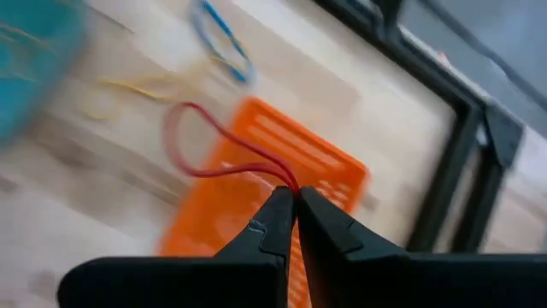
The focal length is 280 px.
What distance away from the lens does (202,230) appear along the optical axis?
0.760ft

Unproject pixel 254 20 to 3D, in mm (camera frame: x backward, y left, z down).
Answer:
(-260, 16, -124)

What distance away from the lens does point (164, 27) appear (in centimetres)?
23.8

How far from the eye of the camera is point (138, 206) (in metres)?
0.22

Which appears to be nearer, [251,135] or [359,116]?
[251,135]

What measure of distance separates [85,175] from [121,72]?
0.288 ft

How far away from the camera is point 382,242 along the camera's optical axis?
0.07 metres

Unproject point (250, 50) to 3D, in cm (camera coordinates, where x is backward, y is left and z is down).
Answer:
(-25.7, 1.9, -9.5)

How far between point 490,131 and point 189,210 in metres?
0.32

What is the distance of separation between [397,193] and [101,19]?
316 mm

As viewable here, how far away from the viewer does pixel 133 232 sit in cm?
22.1

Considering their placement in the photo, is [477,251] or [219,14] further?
[477,251]

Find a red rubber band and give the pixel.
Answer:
(194, 140)

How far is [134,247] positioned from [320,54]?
0.24 m

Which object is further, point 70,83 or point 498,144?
point 498,144

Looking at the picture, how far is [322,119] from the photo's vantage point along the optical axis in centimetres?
27.1

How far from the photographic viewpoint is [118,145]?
22.3 cm

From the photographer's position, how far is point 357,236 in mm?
66
